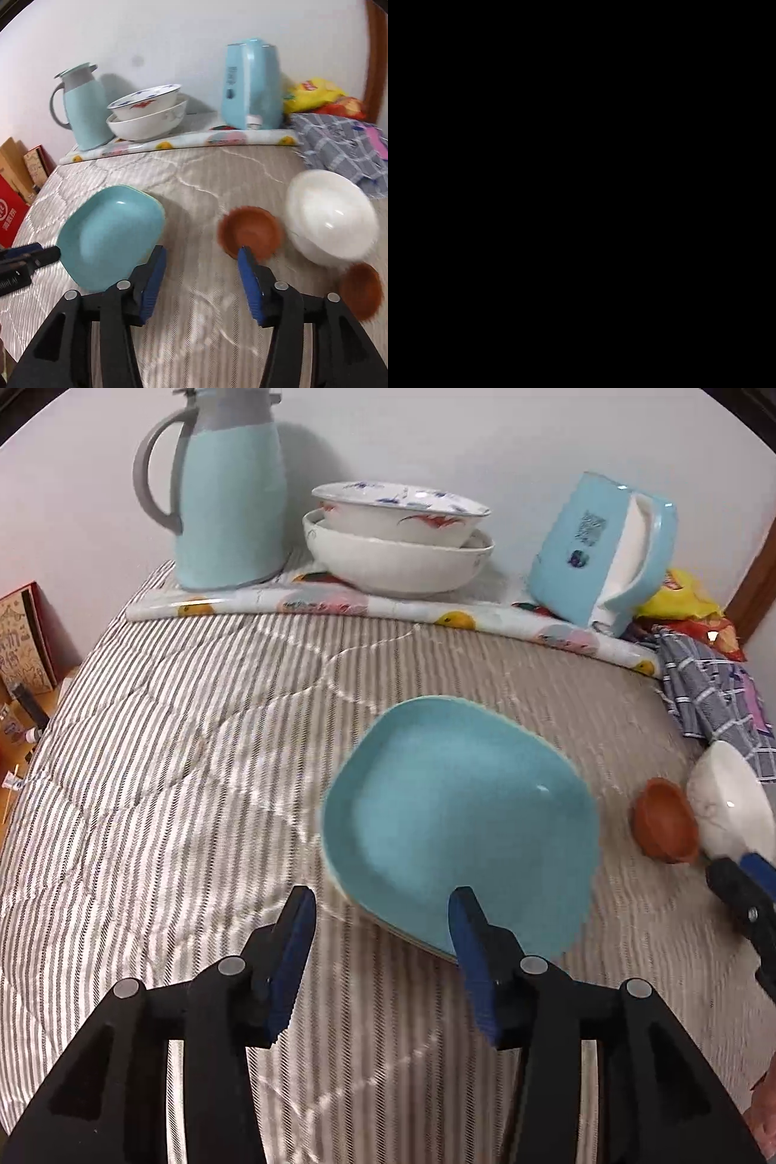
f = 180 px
Q1. Give the depth of the white bowl at column 330, row 220 relative to the camera.
A1. 18.8 cm

Q2. Based on this photo, what's the distance between the white bowl at column 330, row 220 and the checked cloth at column 348, row 151?
A2. 16.9 cm

Q3. what is distance of the checked cloth at column 348, row 151 to the camera
A3. 24.6 cm

Q4. From the camera, how far is the small brown bowl at column 249, row 232?
A4. 21.1 cm

Q5. Which one is closer to the lens, the spot at pixel column 348, row 113 or the spot at pixel column 70, row 253, in this image?
A5. the spot at pixel column 70, row 253

